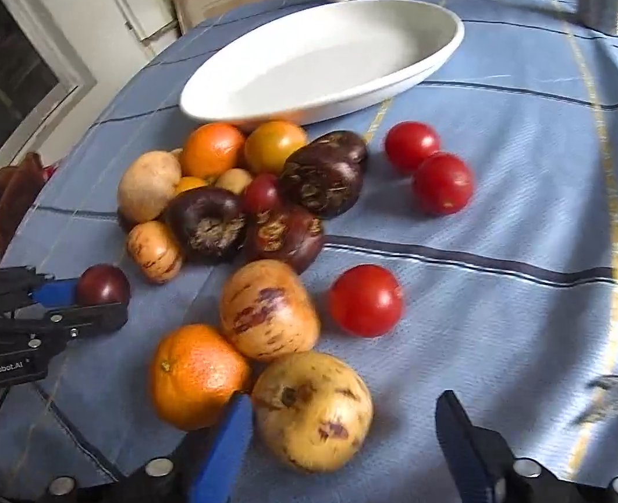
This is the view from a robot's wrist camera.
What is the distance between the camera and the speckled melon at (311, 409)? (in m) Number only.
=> 0.104
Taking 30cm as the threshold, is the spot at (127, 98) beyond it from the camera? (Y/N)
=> Y
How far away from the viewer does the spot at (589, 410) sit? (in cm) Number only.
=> 9.2
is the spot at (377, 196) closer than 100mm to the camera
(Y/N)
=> N
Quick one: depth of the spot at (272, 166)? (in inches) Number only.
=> 8.3
